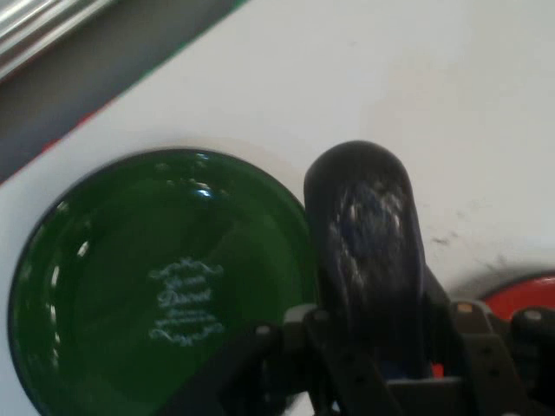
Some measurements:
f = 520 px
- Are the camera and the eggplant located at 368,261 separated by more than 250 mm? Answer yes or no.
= no
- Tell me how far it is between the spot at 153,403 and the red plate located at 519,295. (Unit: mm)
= 281
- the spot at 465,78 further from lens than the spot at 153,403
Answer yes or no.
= yes
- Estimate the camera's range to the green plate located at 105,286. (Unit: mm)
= 402
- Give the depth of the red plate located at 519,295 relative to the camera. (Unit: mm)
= 395
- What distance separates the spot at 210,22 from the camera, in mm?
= 455
